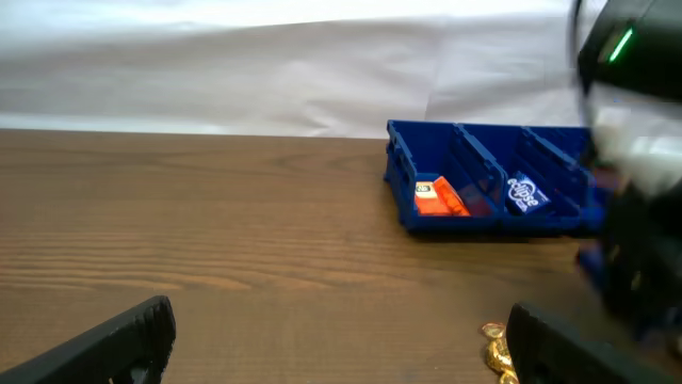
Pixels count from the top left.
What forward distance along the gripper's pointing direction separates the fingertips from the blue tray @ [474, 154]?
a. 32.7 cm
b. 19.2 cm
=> a. 32.7 cm
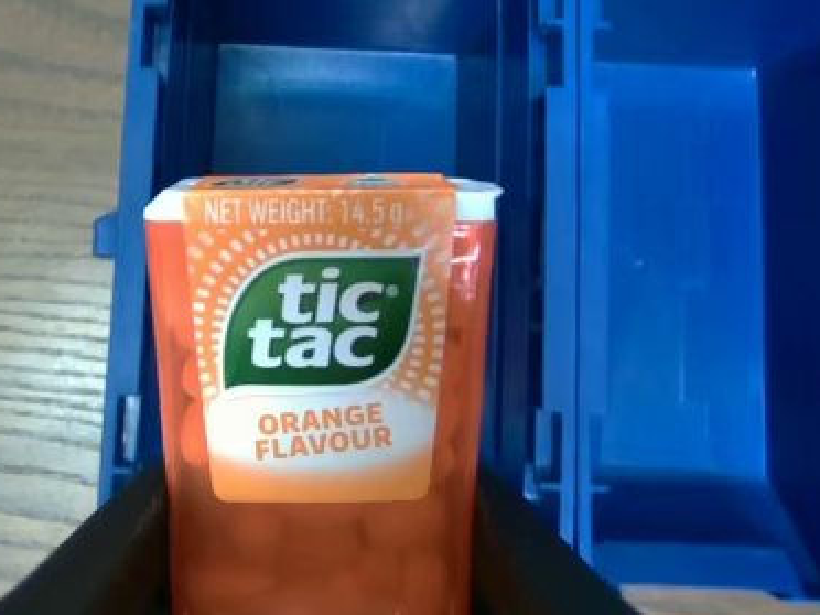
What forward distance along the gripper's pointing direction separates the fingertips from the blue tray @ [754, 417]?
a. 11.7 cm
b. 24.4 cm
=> a. 11.7 cm
